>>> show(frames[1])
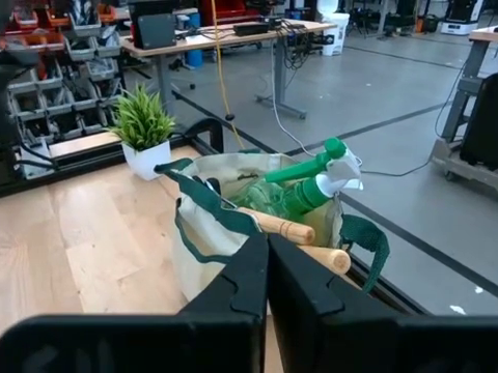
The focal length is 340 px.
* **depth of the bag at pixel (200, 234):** 1 ft
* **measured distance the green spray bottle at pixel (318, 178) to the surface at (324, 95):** 12 ft
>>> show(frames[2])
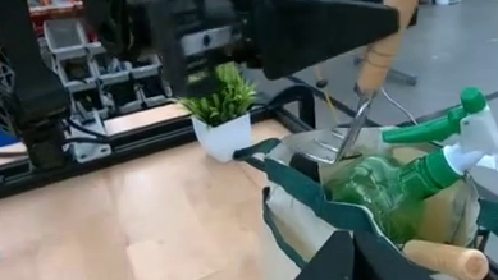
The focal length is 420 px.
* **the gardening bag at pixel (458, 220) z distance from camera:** 1 ft
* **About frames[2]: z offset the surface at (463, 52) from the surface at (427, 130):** 10 ft
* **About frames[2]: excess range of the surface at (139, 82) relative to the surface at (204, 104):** 6 ft
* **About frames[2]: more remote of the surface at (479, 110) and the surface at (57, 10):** the surface at (57, 10)
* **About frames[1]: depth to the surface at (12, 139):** 2 ft
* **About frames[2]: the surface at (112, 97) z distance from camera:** 8 ft
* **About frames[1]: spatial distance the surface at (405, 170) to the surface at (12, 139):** 8 ft
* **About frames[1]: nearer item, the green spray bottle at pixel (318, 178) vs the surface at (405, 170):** the green spray bottle at pixel (318, 178)
